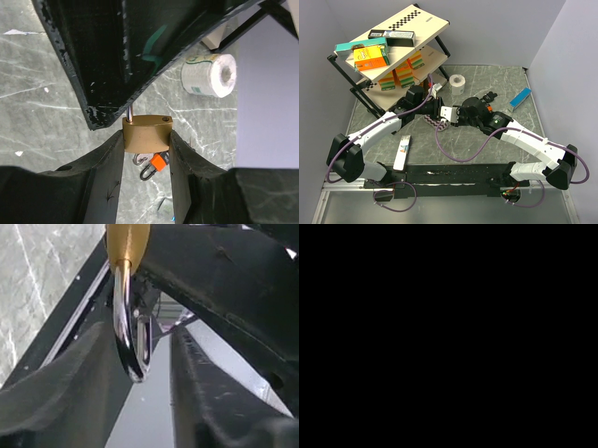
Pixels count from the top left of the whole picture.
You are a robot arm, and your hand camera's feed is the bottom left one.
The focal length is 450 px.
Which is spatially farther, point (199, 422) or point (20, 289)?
point (20, 289)

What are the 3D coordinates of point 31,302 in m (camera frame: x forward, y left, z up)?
(0.401, 0.106, 0.031)

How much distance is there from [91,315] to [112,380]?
0.262 ft

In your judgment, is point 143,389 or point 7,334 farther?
point 143,389

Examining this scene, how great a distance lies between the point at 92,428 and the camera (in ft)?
0.382

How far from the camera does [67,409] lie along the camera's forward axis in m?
0.085

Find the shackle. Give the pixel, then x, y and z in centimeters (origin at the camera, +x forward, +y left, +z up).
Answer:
[127,334], at (14.3, 0.7, 0.1)

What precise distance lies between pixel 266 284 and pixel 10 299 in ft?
0.893

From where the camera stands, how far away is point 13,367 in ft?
1.287

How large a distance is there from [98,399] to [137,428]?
43.3cm

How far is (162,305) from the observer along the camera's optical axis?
574 mm

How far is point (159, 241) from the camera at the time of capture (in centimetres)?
16.1

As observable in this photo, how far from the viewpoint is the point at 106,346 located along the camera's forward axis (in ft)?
0.458

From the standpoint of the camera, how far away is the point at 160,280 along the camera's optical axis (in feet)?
0.507

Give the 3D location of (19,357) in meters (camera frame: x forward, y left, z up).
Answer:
(0.396, 0.113, -0.018)

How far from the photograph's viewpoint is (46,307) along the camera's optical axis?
0.416 m

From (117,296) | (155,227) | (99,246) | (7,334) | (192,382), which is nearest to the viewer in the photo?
(192,382)
